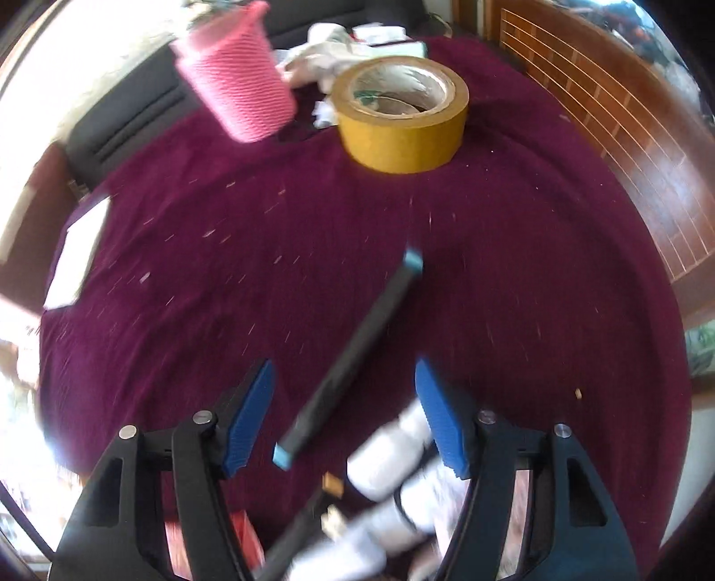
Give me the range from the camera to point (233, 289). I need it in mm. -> 199 mm
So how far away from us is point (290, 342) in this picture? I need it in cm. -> 18 cm
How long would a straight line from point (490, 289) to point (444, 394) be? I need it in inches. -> 4 in
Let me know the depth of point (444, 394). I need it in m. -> 0.09 m
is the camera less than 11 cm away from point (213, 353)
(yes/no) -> no
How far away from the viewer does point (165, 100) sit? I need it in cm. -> 76 cm
